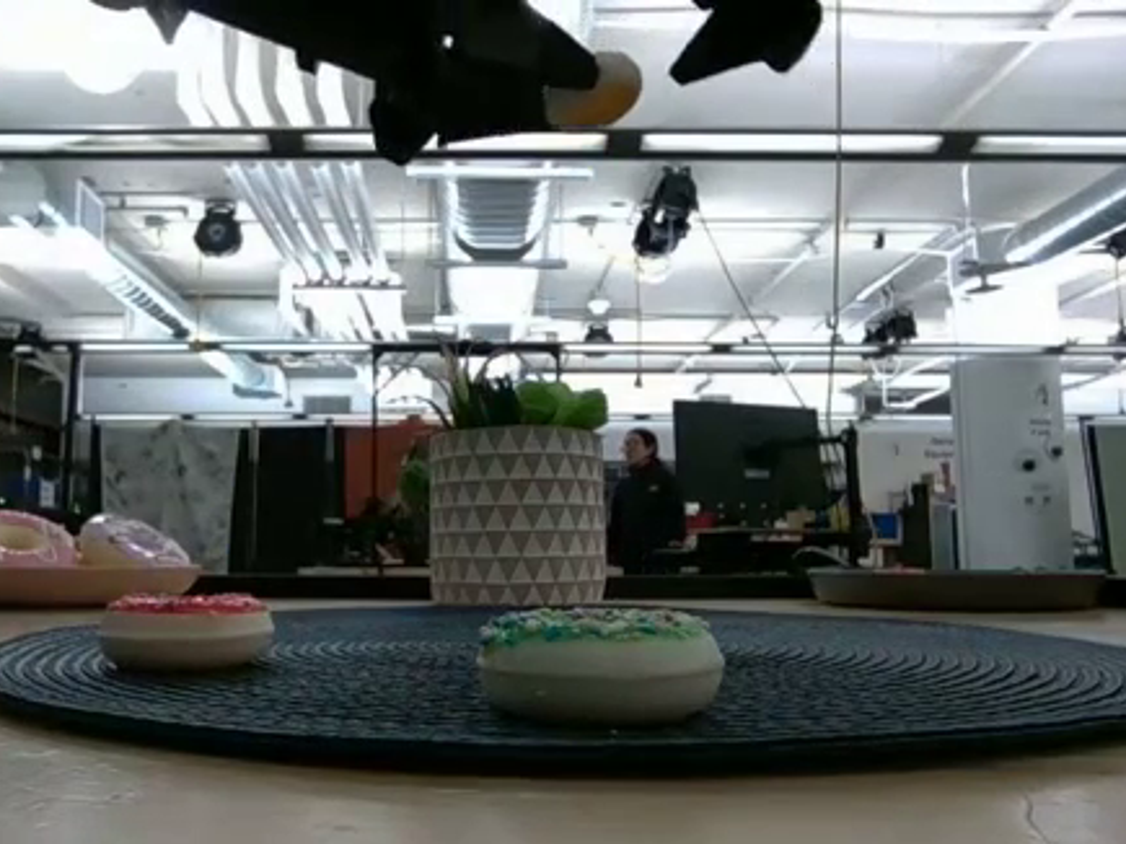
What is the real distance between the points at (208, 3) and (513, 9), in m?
0.15
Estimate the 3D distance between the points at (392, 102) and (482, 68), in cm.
9.6
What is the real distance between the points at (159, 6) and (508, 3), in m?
0.16
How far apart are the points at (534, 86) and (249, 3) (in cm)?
14.7
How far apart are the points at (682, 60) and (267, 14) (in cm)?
22.0
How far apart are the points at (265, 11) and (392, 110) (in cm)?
9.1
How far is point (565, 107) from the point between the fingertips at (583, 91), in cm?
1.9
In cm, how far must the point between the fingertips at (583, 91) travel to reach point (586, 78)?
2.4
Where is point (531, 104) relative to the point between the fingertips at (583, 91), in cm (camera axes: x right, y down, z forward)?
-2.5, -0.1, 1.7
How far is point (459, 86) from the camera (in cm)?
44.8
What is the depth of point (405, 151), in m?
0.49
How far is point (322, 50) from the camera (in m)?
0.41
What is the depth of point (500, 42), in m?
0.39
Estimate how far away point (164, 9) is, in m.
0.40
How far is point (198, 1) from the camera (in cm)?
40.6
